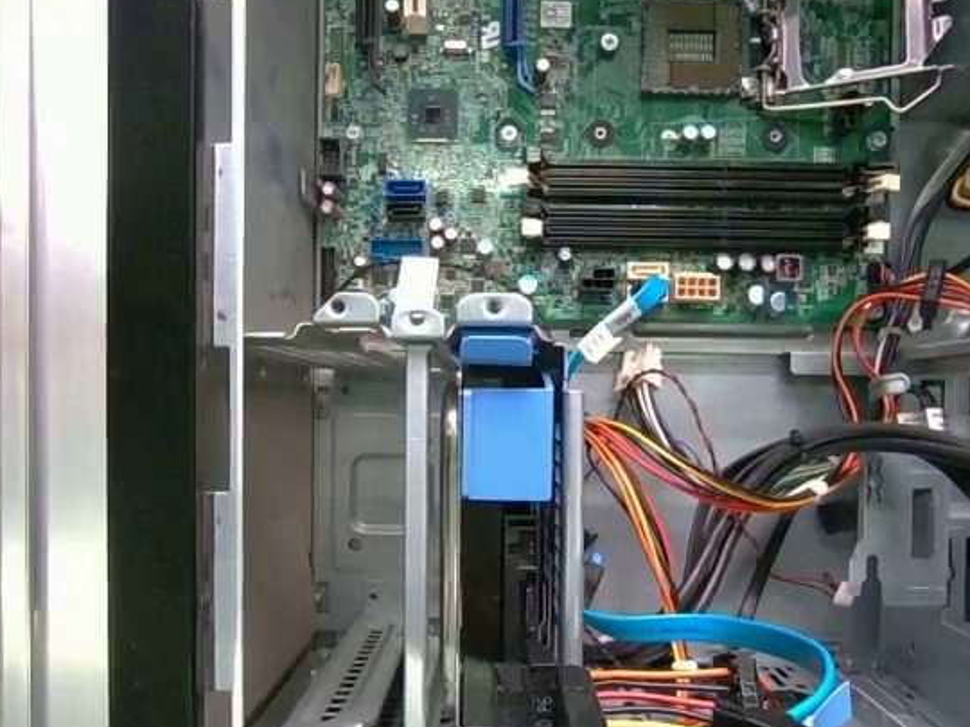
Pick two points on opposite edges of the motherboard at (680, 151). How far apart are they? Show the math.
Physical size ≈ 24.3 cm
Edge pixels: (320, 151), (888, 151)
Apparent size = 888 - 320 = 568 px
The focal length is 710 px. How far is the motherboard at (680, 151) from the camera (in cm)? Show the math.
Depth = focal length · physical size / apparent size = 710 · 24.3 / 568 = 30.4 cm
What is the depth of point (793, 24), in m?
0.30
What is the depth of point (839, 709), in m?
0.14
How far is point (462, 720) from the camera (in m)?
0.17
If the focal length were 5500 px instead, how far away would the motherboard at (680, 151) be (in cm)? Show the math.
Depth = focal length · physical size / apparent size = 5500 · 24.3 / 568 = 235.3 cm
